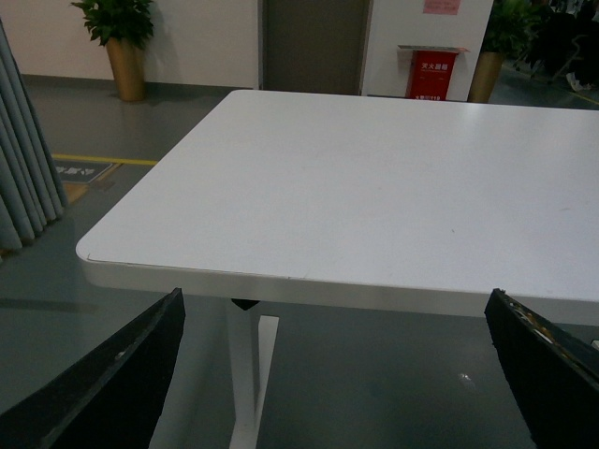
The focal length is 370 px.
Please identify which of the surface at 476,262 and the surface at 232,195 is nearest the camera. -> surface at 476,262
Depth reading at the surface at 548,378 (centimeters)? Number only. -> 7.8
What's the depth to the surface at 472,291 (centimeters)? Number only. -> 27.7
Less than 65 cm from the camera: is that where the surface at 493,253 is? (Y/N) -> Y.
